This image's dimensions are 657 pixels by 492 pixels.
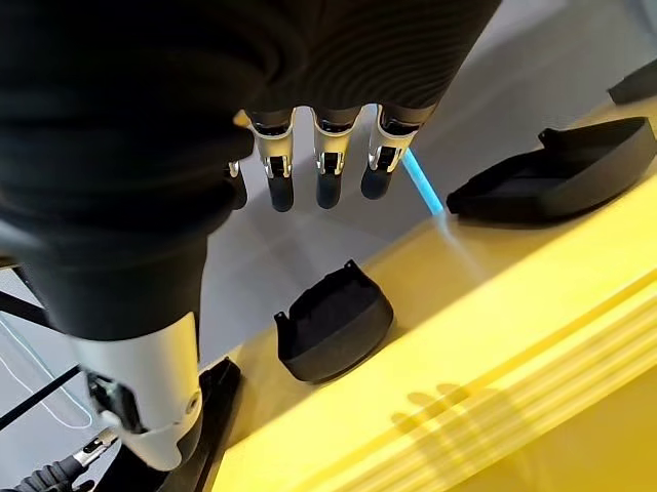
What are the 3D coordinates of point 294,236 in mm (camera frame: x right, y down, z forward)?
(-47, -64, 791)

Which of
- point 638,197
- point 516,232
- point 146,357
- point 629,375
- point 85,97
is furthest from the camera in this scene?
point 516,232

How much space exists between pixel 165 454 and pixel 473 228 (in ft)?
1.409

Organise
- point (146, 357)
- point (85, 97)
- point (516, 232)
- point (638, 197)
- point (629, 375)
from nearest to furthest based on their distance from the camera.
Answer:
point (85, 97) < point (146, 357) < point (629, 375) < point (638, 197) < point (516, 232)

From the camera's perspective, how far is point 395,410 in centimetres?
22.2

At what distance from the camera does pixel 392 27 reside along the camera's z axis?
0.217 ft

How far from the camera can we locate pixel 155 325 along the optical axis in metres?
0.068

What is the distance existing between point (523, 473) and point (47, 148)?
0.271 m

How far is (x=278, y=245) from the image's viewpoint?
31.40 inches

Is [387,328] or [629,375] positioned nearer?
[629,375]

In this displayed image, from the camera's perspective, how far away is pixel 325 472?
0.213m

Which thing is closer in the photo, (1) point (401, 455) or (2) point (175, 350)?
(2) point (175, 350)

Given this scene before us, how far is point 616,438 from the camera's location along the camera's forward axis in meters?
0.196

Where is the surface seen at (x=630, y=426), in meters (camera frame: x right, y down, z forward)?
(0.195, 0.101, 0.196)

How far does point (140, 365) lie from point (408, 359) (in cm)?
23.2

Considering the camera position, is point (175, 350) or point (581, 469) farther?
point (581, 469)

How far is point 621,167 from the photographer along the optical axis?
26.8 centimetres

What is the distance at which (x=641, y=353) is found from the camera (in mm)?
185

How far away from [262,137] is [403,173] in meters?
0.659

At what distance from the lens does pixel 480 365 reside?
208 millimetres

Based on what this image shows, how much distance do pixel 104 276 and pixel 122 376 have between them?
0.089 ft

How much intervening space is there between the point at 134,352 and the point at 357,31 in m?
0.081

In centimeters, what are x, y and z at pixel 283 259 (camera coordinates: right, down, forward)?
(-7.3, -0.7, 80.4)
